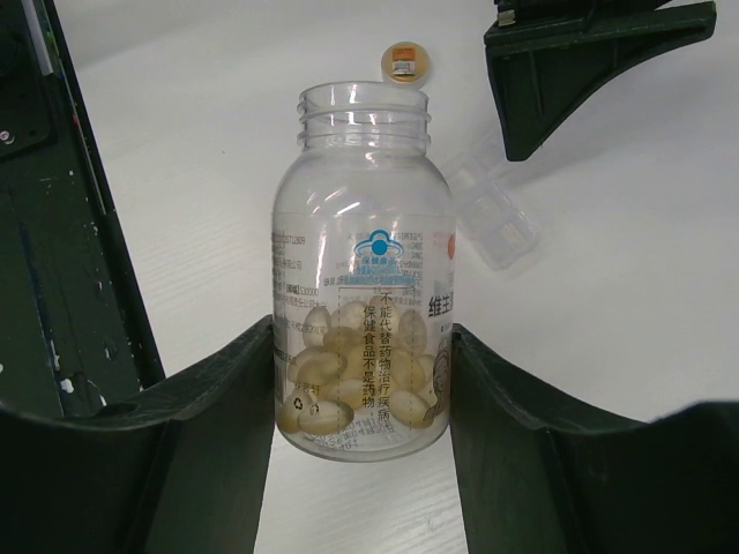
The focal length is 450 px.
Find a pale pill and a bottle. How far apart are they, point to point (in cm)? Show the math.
Pale pill: pixel (325, 418), depth: about 10.8 cm
Bottle: pixel (363, 216), depth: about 10.3 cm
Difference across the image: about 4.8 cm
Depth difference = 10.8 - 10.3 = 0.5 cm
Total distance = sqrt(difference across the image^2 + depth difference^2) = sqrt(4.8^2 + 0.5^2) = 4.8 cm
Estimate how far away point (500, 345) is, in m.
0.33
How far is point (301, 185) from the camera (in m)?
0.11
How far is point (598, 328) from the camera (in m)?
0.32
